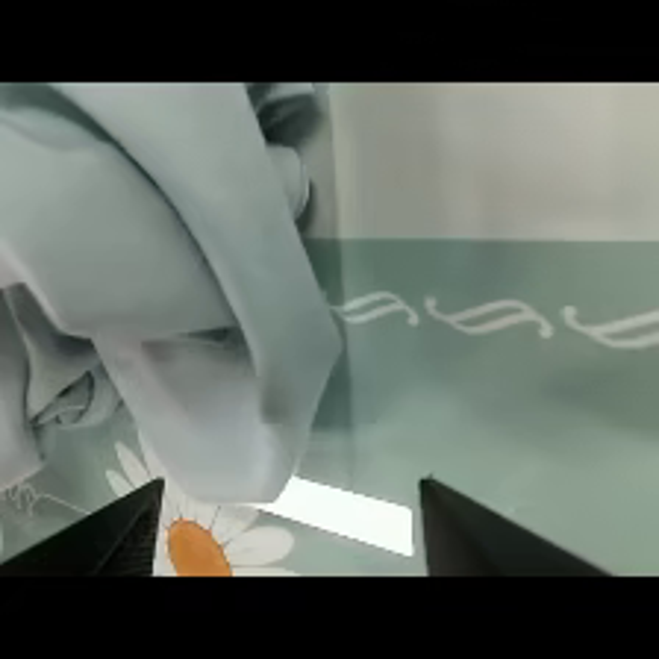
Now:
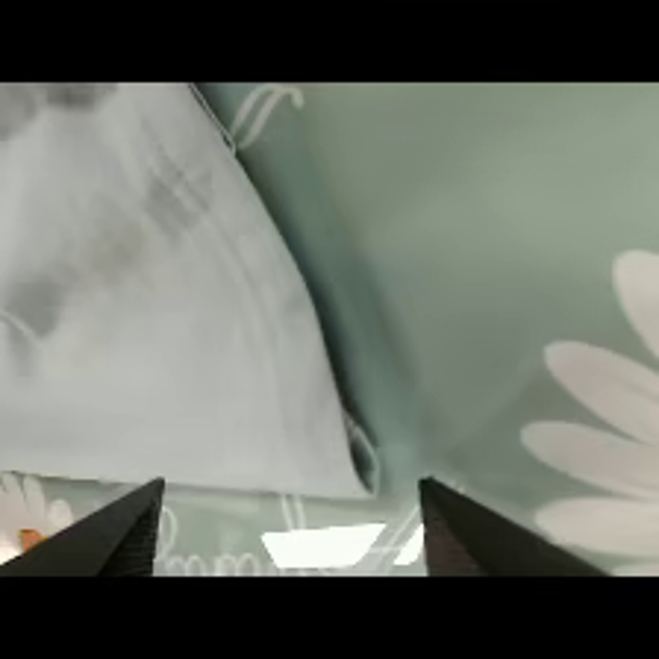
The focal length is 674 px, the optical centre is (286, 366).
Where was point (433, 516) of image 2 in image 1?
on the gripper
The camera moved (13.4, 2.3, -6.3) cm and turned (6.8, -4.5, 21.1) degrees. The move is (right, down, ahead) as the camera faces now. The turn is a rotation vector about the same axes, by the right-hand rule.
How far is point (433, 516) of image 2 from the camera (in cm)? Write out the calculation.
Same point in image 1: it moves with the camera, so can't triangulate
Depth by eye ≈ 18.2 cm
